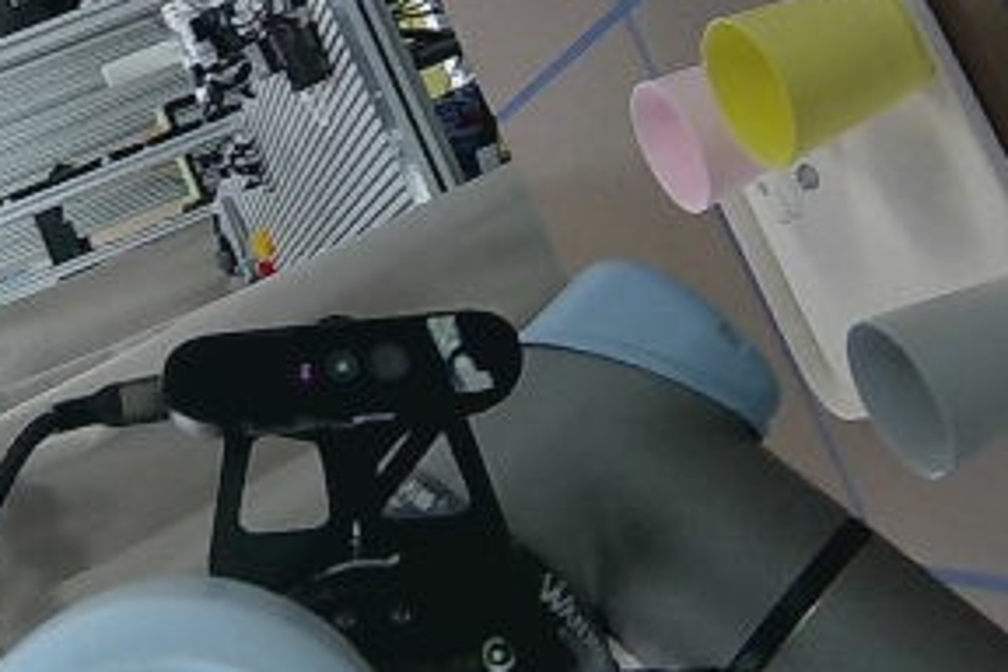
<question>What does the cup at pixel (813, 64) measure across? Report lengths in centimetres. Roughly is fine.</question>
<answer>6 cm</answer>
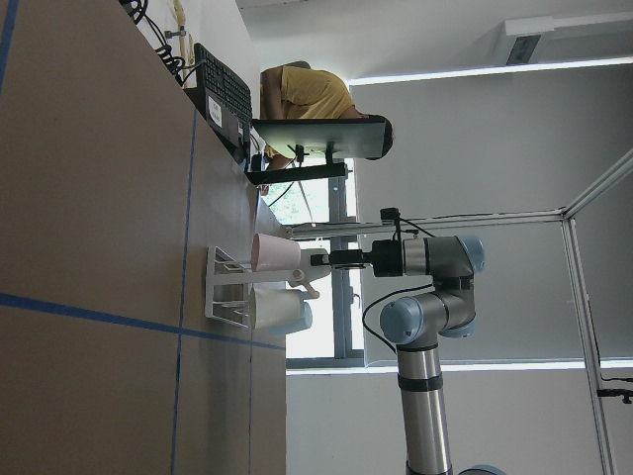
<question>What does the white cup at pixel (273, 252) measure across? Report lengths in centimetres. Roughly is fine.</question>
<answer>6 cm</answer>
